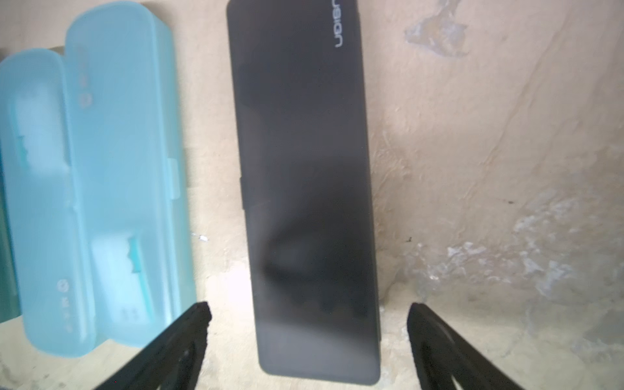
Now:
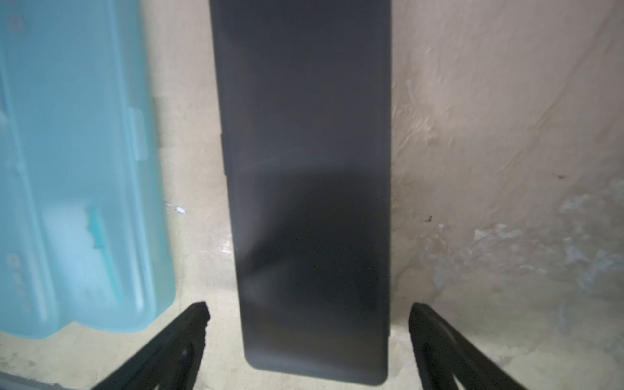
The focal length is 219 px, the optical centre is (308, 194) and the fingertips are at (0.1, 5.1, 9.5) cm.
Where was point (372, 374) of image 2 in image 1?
[367, 375]
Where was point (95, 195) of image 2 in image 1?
[135, 226]
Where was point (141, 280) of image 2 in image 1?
[170, 299]
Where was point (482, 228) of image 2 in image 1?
[453, 246]
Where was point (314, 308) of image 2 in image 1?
[316, 318]
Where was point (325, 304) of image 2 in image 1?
[326, 314]
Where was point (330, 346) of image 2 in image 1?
[331, 353]
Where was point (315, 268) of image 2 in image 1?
[316, 284]
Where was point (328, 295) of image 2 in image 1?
[328, 307]
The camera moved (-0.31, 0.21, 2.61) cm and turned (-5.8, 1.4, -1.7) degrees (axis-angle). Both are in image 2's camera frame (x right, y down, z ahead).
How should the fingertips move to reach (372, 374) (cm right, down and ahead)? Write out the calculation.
Match in image 1: (367, 375)
Lens distortion: small
With the camera's turn undone = (367, 375) rotated by (5.8, -1.4, 1.7) degrees = (353, 341)
Disparity in y = 341 - 374 = -33 px
Pixels from centre = 341 - 194 = 147 px
Depth = (focal length × move down - pixels from centre × move ahead) / disparity = (219 × 0.21 - 147 × 2.61) / (-33) = (45.99 - 383.67) / (-33) = -337.68 / (-33) = 10.2 cm
Right of the camera ≈ 3.0 cm
Down from the camera ≈ 7.9 cm
From the fingertips = (right, down, depth) - fingertips = (3.0, 7.9, 10.2) - (0.1, 5.1, 9.5) = (2.9, 2.8, 0.7) cm
Between the fingers? no
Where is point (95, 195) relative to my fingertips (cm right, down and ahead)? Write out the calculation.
Match in image 1: (135, 226)
Lens distortion: small
With the camera's turn undone = (135, 226) rotated by (5.8, -1.4, 1.7) degrees = (127, 199)
Disparity in x = 127 - 95 = 32 px
Pixels from centre = 127 - 308 = -181 px
Depth = (focal length × move right - pixels from centre × move ahead) / disparity = (219 × (-0.31) - (-181) × 2.61) / 32 = (-67.89 - (-472.41)) / 32 = 404.52 / 32 = 12.6 cm
Right of the camera = (x - centre x) × depth / focal length = (95 - 308) × 12.6 / 219 = -12.3 cm
Down from the camera = (y - centre y) × depth / focal length = (195 - 194) × 12.6 / 219 = 0.1 cm
From the fingertips = (right, down, depth) - fingertips = (-12.3, 0.1, 12.6) - (0.1, 5.1, 9.5) = (-12.4, -5.0, 3.1) cm
Between the fingers? no
